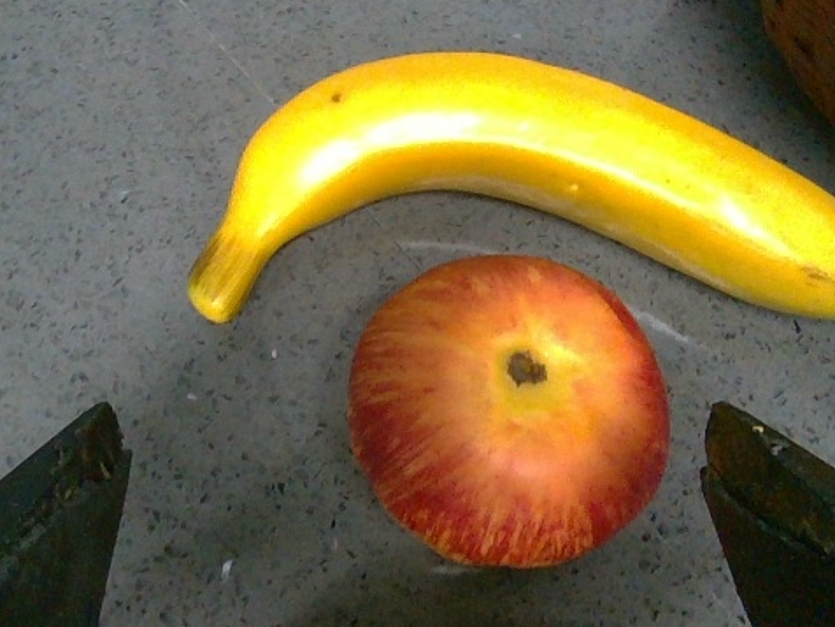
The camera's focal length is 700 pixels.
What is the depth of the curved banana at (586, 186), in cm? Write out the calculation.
True size ≈ 16.0 cm
Endpoints: (233, 188), (814, 185)
Size in the image = √((814 - 233)² + (188 - 185)²) = 581 px
Depth = focal length × true size / size in the image = 700 × 16.0 / 581 = 19.3 cm
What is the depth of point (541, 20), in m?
0.260
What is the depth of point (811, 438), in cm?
19.4
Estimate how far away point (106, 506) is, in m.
0.091
